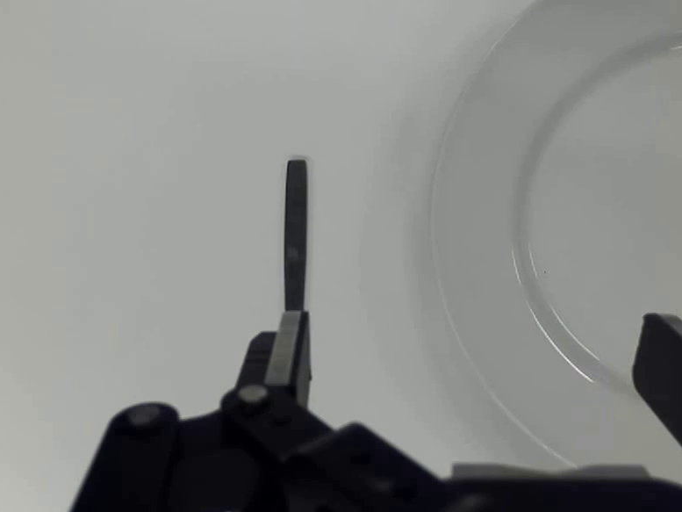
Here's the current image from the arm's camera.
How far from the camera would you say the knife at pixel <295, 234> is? The z-distance from the camera to the knife at pixel <295, 234> is 31.2 cm.
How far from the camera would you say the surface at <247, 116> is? The z-distance from the camera to the surface at <247, 116> is 31.8 cm.
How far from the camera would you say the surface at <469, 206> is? The z-distance from the camera to the surface at <469, 206> is 29.3 cm.
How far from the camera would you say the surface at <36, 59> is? The z-distance from the camera to the surface at <36, 59> is 33.6 cm.
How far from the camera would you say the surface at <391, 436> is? The z-distance from the camera to the surface at <391, 436> is 30.0 cm.
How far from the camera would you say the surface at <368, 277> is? The z-distance from the camera to the surface at <368, 277> is 30.6 cm.
